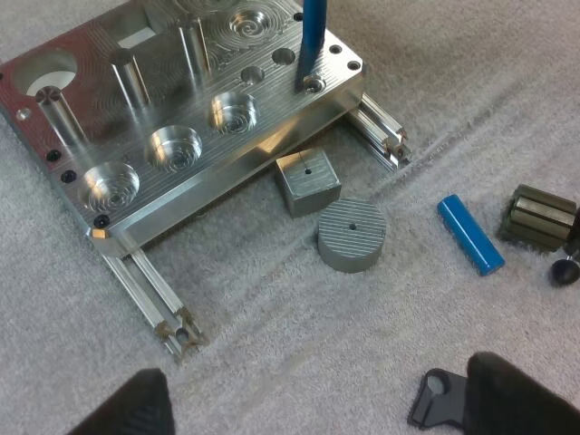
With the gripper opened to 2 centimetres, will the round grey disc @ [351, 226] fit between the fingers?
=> no
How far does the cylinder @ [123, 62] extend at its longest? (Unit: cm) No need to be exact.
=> 4
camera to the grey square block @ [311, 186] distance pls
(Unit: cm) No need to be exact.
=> 41
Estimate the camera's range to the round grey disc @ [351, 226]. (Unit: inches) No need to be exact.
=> 16
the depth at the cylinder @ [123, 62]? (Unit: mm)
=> 376
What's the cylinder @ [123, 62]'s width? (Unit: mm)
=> 16
